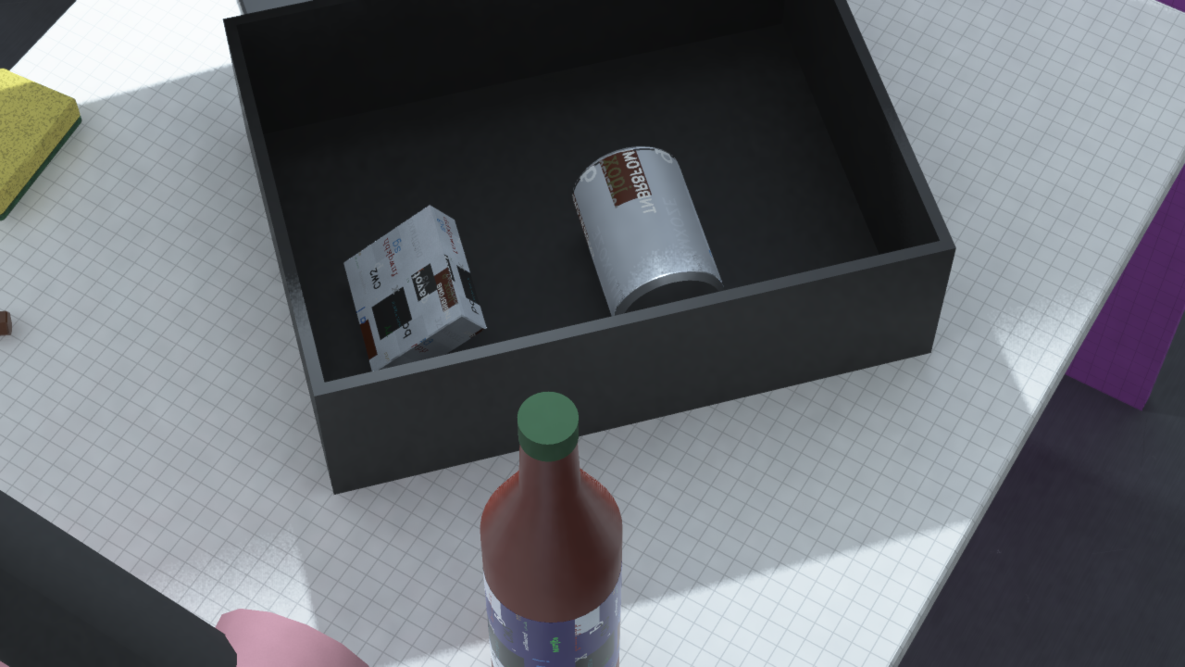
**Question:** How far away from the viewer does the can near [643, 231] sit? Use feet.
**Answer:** About 4.7 ft.

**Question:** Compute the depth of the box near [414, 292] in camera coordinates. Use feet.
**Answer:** About 4.7 ft.

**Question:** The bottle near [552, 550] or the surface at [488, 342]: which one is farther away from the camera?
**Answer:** The surface at [488, 342].

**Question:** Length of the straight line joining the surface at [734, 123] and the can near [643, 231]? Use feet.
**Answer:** About 0.6 ft.

